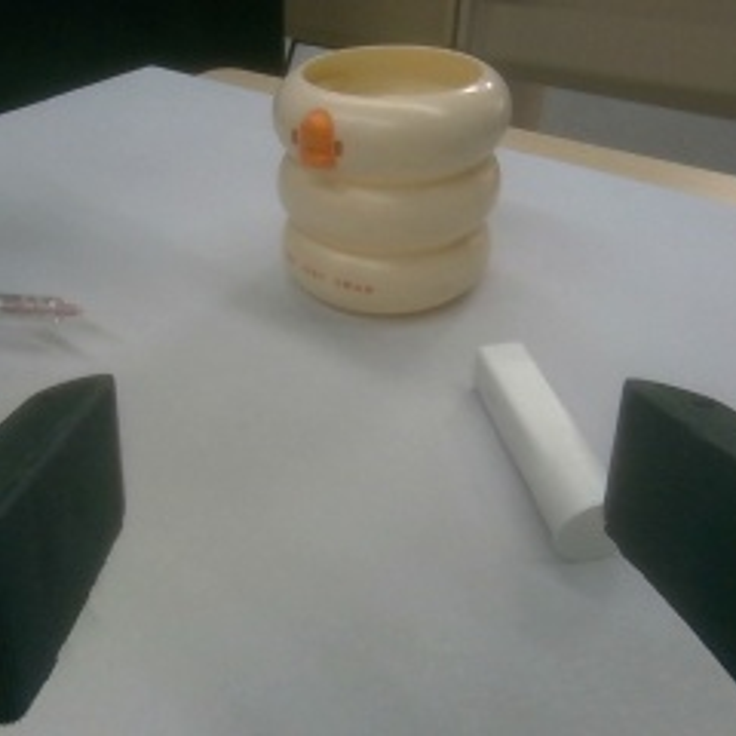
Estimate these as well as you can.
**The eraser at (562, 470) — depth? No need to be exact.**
207 millimeters.

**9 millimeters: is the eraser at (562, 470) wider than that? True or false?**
True.

